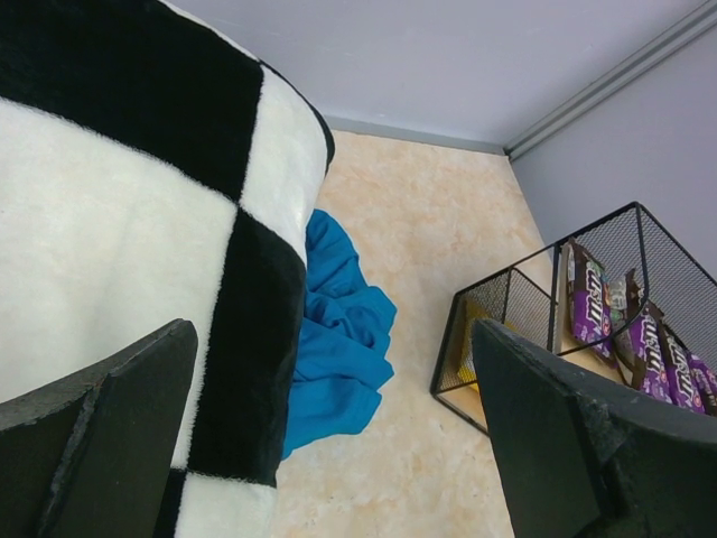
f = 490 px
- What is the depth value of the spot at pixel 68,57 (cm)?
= 25.5
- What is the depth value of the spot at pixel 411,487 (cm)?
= 50.4
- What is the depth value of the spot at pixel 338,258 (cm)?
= 52.0
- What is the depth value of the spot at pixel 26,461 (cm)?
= 6.3
